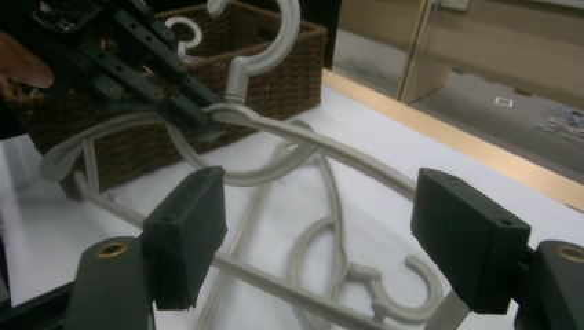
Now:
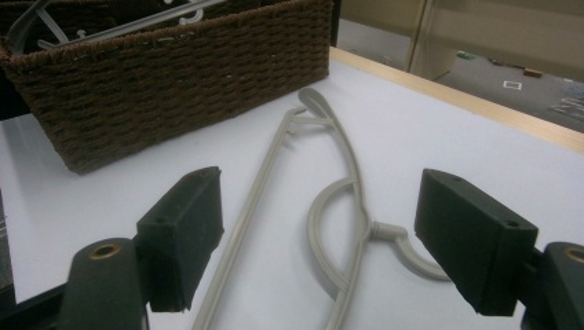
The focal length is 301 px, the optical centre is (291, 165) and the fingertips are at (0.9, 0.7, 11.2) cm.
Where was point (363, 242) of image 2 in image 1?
[340, 282]
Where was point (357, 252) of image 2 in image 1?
[333, 291]
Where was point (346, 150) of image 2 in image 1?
[331, 187]
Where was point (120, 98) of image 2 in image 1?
[119, 131]
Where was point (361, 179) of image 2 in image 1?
[342, 218]
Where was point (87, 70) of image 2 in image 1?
[90, 108]
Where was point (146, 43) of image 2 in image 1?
[148, 81]
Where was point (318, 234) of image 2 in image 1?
[299, 273]
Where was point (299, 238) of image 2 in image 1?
[282, 275]
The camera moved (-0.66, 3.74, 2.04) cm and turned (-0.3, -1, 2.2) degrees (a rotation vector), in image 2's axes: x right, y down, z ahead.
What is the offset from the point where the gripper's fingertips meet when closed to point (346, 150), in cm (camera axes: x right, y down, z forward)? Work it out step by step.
In image 1: (331, 187)
Lens distortion: small
With the camera's turn undone = (331, 187) rotated by (0.3, 1, -2.2) degrees = (337, 184)
Disparity in y = 184 - 150 = 34 px
Pixels from centre = 184 - 165 = 19 px
Depth = (focal length · move down - pixels from centre · move ahead) / disparity = (301 · 3.74 - 19 · 2.04) / 34 = (1125.74 - 38.76) / 34 = 1086.98 / 34 = 32.0 cm
Right of the camera = (x - centre x) · depth / focal length = (346 - 291) · 32.0 / 301 = 5.8 cm
Down from the camera = (y - centre y) · depth / focal length = (150 - 165) · 32.0 / 301 = -1.6 cm
From the fingertips = (right, down, depth) - fingertips = (5.8, -1.6, 32.0) - (0.9, 0.7, 11.2) = (4.9, -2.3, 20.8) cm
Between the fingers? no
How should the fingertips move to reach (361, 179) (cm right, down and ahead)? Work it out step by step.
In image 1: (342, 218)
Lens distortion: small
With the camera's turn undone = (342, 218) rotated by (0.3, 1, -2.2) degrees = (349, 214)
Disparity in y = 214 - 179 = 35 px
Pixels from centre = 214 - 165 = 49 px
Depth = (focal length · move down - pixels from centre · move ahead) / disparity = (301 · 3.74 - 49 · 2.04) / 35 = (1125.74 - 99.96) / 35 = 1025.78 / 35 = 29.3 cm
Right of the camera = (x - centre x) · depth / focal length = (361 - 291) · 29.3 / 301 = 6.8 cm
Down from the camera = (y - centre y) · depth / focal length = (179 - 165) · 29.3 / 301 = 1.4 cm
From the fingertips = (right, down, depth) - fingertips = (6.8, 1.4, 29.3) - (0.9, 0.7, 11.2) = (5.9, 0.7, 18.1) cm
Between the fingers? no
